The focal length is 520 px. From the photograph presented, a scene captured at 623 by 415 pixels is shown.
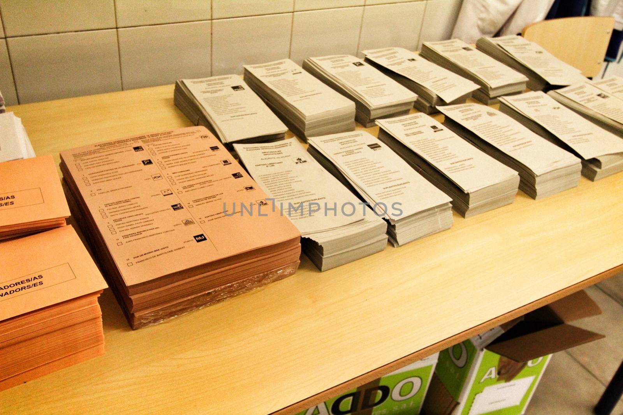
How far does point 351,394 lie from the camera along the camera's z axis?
1.29 meters

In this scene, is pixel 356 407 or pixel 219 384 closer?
pixel 219 384

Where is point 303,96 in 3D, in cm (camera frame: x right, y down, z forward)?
(-2, -28, 129)

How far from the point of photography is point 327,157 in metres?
1.11

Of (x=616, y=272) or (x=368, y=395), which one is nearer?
(x=616, y=272)

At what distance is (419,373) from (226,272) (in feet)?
2.49

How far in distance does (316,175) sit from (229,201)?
224 mm

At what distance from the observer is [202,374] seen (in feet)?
2.40

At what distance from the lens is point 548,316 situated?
58.3 inches

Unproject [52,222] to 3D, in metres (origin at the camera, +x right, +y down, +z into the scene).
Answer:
(-0.38, 0.02, 0.76)

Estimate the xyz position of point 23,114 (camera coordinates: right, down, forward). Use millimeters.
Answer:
(-687, -222, 1247)

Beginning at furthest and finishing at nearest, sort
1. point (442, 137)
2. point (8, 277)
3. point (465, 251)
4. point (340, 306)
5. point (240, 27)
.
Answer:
point (240, 27) > point (442, 137) > point (465, 251) > point (340, 306) > point (8, 277)

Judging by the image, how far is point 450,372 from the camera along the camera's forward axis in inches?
57.9

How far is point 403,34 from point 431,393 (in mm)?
1244

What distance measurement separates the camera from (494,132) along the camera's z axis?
1.29 meters

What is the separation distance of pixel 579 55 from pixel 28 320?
220cm

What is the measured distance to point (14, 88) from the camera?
51.3 inches

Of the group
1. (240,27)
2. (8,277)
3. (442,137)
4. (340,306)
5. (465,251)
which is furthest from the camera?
(240,27)

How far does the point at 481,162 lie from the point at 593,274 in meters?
0.32

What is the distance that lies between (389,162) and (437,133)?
0.19 metres

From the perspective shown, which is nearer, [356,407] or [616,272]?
[616,272]

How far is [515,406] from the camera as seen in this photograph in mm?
1595

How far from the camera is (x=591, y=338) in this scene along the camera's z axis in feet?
4.42
